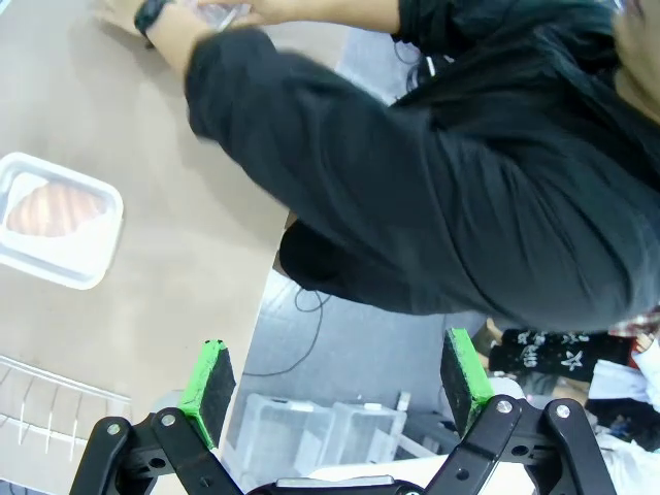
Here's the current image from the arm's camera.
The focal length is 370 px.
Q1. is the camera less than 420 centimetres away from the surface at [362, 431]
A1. Yes

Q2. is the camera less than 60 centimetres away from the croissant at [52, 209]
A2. Yes

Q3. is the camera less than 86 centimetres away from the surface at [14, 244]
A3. Yes

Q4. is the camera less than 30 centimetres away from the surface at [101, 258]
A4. No

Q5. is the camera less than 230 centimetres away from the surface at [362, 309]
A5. Yes

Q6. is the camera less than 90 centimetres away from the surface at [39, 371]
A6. Yes

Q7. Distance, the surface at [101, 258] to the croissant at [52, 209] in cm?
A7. 9.8 centimetres

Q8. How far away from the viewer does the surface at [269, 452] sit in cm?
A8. 148.9 centimetres

